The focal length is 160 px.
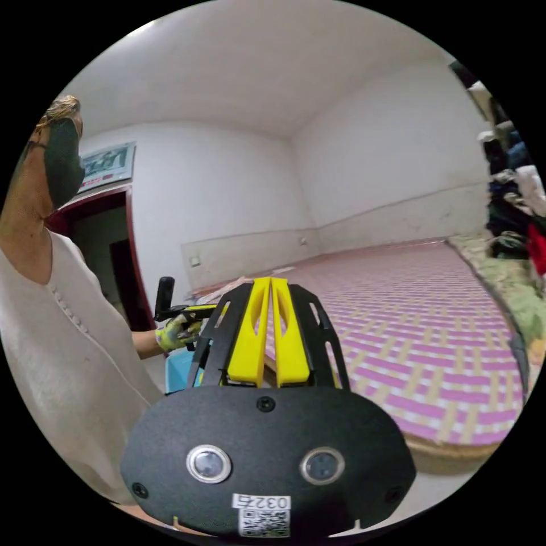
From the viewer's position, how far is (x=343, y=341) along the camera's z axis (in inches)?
11.66

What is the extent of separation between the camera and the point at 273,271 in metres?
2.041
